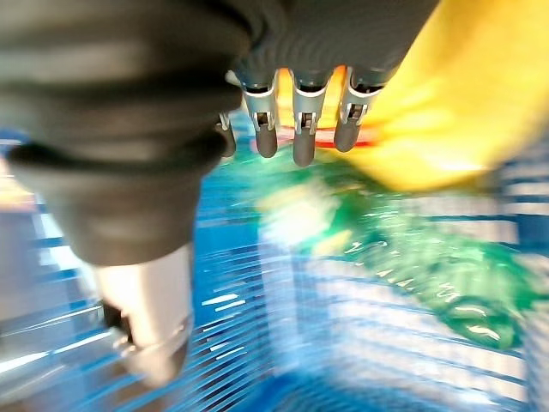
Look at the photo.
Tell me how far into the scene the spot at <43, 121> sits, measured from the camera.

50 mm

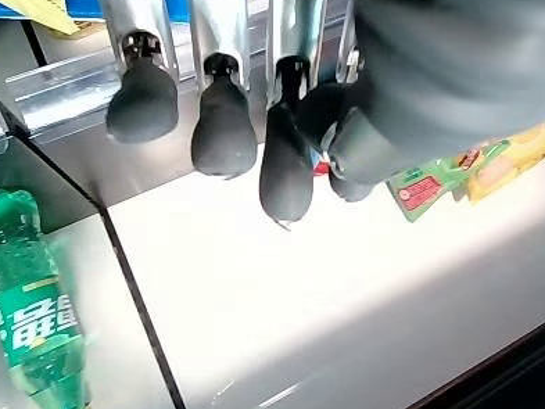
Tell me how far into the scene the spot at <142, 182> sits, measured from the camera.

506 mm

